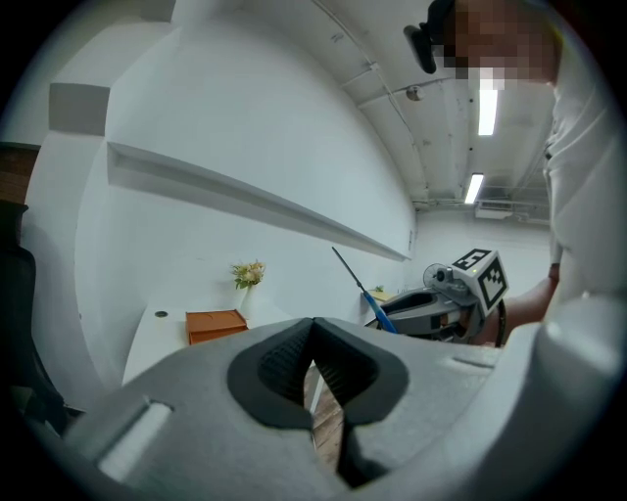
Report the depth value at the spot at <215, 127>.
Approximately 53.1cm.
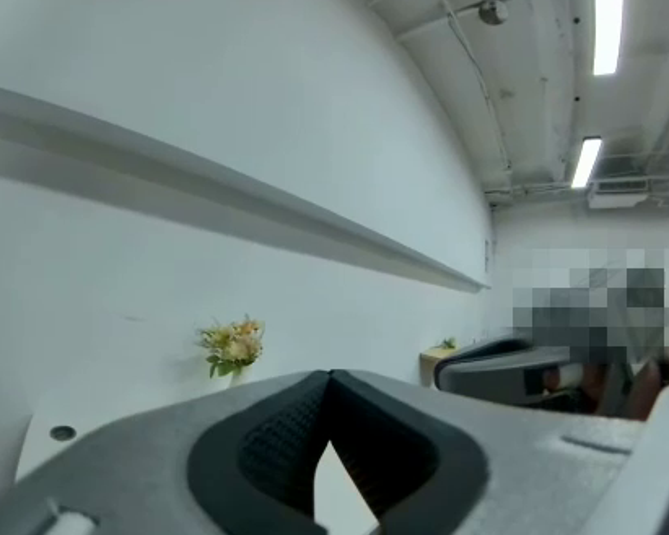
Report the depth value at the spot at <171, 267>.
Approximately 63.7cm.
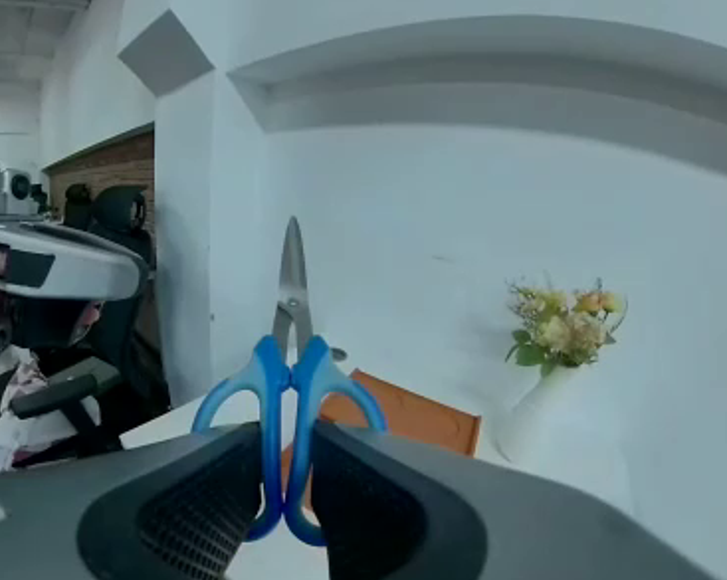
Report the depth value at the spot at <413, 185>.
Approximately 67.6cm.
